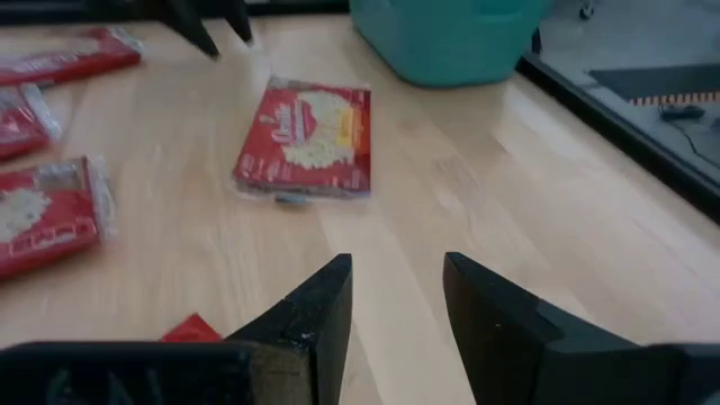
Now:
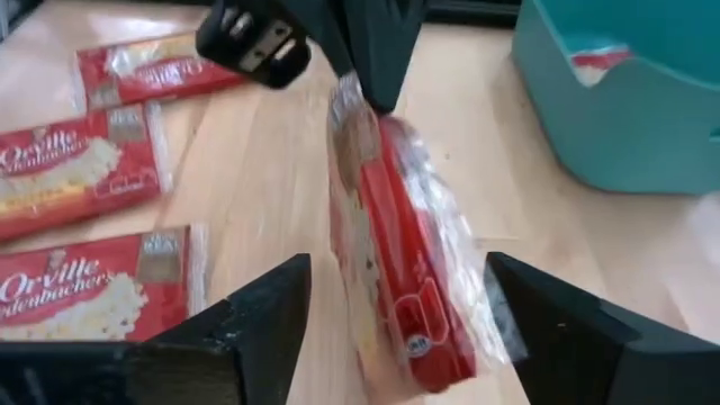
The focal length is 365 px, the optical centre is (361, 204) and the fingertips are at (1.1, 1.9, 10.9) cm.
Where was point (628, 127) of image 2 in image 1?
[426, 24]
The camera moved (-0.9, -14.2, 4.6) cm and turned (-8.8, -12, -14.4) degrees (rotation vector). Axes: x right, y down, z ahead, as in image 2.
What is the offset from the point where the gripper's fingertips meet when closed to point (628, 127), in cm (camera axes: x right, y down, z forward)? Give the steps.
In image 1: (426, 24)
Lens distortion: small
Corrected for the turn = (426, 24) rotated by (8.8, 12, 14.4) degrees = (579, -33)
Disparity in y = -33 - 127 = -160 px
Pixels from centre = -33 - 204 = -237 px
Depth = (focal length × move down - pixels from centre × move ahead) / disparity = (365 × (-14.2) - (-237) × 4.6) / (-160) = (-5183 - (-1090.2)) / (-160) = -4092.8 / (-160) = 25.6 cm
Right of the camera ≈ 19.0 cm
Down from the camera ≈ -5.4 cm
Offset = (right, down, depth) - fingertips = (19.0, -5.4, 25.6) - (1.1, 1.9, 10.9) = (17.9, -7.3, 14.7) cm
Between the fingers? no
